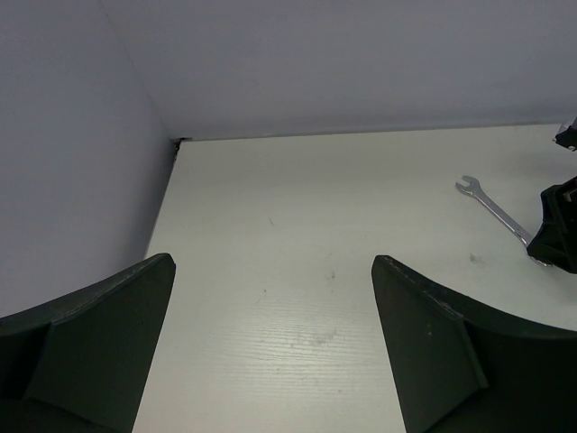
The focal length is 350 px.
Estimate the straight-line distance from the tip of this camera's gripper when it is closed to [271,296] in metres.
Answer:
0.34

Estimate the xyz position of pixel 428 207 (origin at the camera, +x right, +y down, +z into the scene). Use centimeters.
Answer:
(21.6, -2.2, 52.7)

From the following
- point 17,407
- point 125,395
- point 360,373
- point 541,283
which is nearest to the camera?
point 17,407

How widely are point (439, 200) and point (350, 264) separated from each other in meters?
0.17

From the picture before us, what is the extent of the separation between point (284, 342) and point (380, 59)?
0.44m

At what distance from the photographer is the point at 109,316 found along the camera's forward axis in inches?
3.79

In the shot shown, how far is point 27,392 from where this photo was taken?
6.6 cm

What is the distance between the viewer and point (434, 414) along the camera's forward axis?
8.9 centimetres

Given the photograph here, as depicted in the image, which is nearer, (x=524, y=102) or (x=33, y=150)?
(x=33, y=150)

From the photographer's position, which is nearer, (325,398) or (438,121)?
(325,398)

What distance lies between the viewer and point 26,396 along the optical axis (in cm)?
6.6

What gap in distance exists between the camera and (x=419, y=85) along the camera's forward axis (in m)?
0.57

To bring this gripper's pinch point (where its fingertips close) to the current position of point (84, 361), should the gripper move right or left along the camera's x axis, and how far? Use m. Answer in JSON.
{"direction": "left", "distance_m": 0.043}

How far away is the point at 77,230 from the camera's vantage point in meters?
0.45

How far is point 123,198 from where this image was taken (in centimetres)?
55.3

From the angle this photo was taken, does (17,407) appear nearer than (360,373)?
Yes

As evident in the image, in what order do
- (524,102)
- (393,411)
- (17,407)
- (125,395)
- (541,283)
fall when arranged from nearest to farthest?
(17,407), (125,395), (393,411), (541,283), (524,102)

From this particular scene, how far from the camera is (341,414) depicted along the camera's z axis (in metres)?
0.39

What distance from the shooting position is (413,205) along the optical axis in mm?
532

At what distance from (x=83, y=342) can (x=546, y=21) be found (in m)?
0.64

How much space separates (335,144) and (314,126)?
0.205ft

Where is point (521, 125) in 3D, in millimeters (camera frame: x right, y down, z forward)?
(403, -163, 593)

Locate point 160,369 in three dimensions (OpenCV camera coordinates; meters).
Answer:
(-0.158, 0.187, 0.444)

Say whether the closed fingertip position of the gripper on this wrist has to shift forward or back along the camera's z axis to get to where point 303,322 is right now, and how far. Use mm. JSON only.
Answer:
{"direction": "forward", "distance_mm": 304}

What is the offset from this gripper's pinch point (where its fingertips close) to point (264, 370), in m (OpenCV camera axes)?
(-0.019, 0.163, 0.277)

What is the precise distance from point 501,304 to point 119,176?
0.56 metres

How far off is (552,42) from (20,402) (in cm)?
68.0
